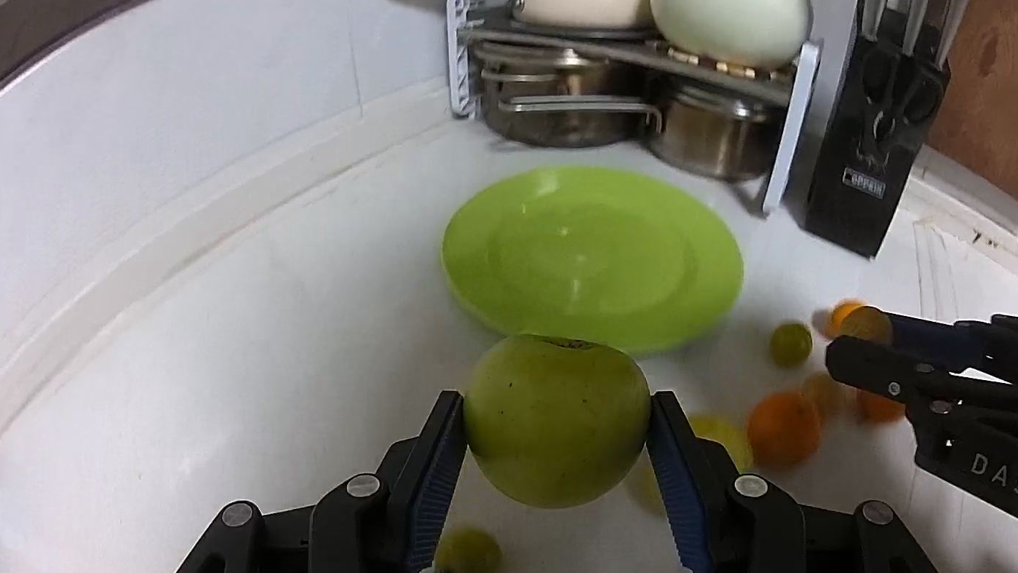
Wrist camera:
**Question:** Is the x-value of the green apple @ (554, 411) larger than that of the small orange fruit @ (785, 424) in the image?
**Answer:** no

**Question:** If someone denied that the green apple @ (554, 411) is farther from the camera than the small orange fruit @ (785, 424), would they be wrong or right?
**Answer:** right

**Question:** If this image were shown on a transparent display and viewed from its front, is the small orange fruit @ (785, 424) to the right or left of the green apple @ (554, 411)?
**Answer:** right

